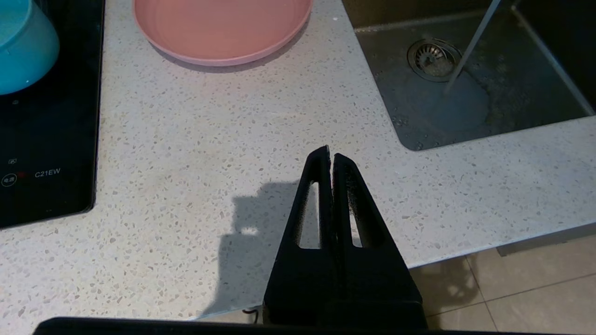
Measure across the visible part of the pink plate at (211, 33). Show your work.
Physical size ≈ 16.0 cm
Opposite edges: (143, 33), (297, 33)
Apparent size = 297 - 143 = 154 px
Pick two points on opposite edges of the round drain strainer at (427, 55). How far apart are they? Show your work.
Physical size ≈ 10.1 cm
Opposite edges: (410, 46), (453, 70)
Apparent size = sqrt((453 - 410)^2 + (70 - 46)^2) = 49 px
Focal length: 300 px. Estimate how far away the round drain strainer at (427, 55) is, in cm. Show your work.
Distance from the camera = focal length * physical size / apparent size = 300 * 10.1 / 49 = 61.8 cm
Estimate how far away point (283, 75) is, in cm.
32.5
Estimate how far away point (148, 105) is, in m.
0.305
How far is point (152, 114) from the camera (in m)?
0.301
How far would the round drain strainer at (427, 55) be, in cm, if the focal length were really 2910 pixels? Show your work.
Distance from the camera = focal length * physical size / apparent size = 2910 * 10.1 / 49 = 599.8 cm
